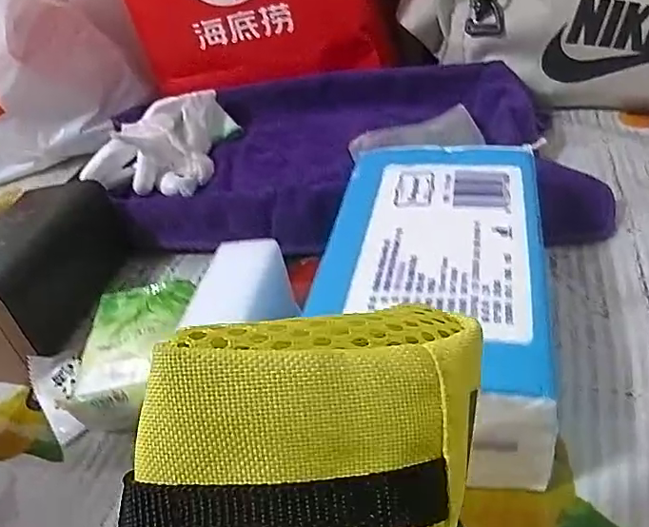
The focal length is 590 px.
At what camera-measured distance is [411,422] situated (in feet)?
0.29

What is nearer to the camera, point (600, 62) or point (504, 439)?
point (504, 439)

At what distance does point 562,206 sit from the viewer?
0.995 ft

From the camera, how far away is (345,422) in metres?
0.09

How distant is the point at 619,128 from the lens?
41.7cm

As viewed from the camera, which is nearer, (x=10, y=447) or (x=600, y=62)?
(x=10, y=447)

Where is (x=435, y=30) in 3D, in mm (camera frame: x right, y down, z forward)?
(98, -210, 488)

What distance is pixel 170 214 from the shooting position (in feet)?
1.17

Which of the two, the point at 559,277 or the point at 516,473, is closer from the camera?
the point at 516,473

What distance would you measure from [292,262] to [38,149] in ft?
1.19

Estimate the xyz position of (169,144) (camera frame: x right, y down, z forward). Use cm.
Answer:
(-11.5, -9.3, 42.9)

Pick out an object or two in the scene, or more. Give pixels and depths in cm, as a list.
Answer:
- blue tissue box (441, 264): 21.3 cm

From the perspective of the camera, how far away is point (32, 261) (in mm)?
297

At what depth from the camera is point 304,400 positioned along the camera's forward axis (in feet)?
0.29

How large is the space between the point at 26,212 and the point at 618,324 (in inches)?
13.47

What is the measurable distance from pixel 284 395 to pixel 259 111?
0.46m

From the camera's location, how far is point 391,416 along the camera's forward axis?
3.49 inches

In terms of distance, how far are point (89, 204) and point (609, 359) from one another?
0.30m
